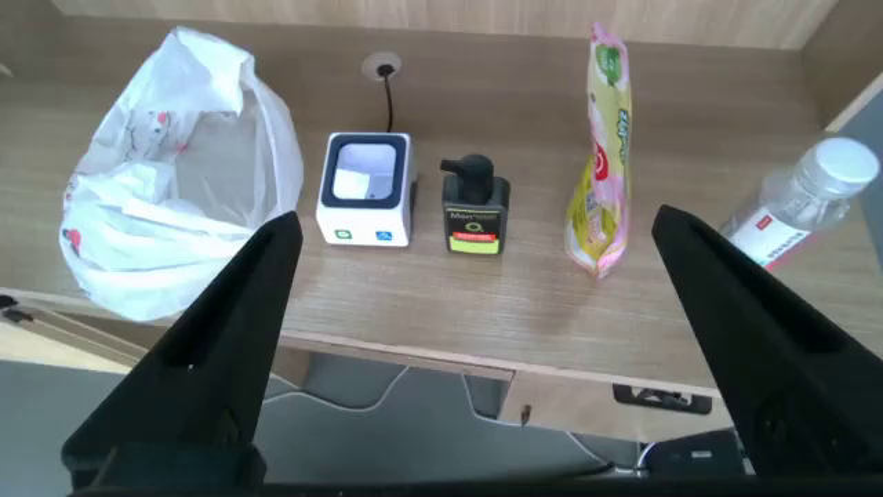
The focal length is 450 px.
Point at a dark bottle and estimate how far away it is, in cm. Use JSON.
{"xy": [473, 188], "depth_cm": 40.0}
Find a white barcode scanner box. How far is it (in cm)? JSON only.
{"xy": [366, 191], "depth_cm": 47.7}
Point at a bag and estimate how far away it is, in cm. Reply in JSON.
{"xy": [188, 174], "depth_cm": 57.4}
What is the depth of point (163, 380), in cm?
7.1
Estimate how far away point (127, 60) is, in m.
0.669
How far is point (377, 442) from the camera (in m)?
1.053
